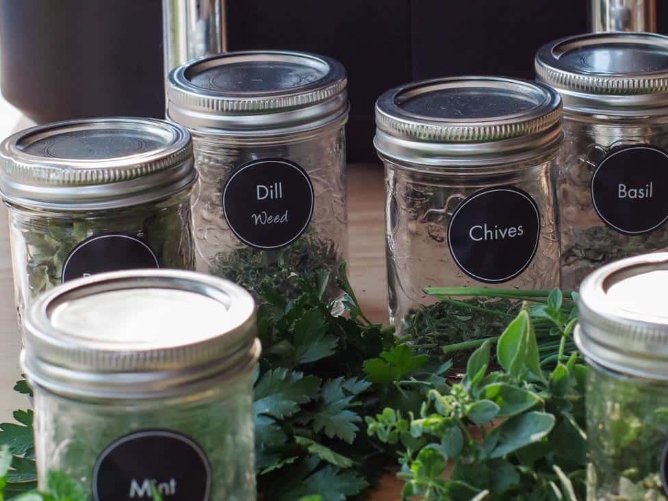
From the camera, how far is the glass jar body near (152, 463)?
785 mm.
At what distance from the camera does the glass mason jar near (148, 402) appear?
Maybe 779 mm.
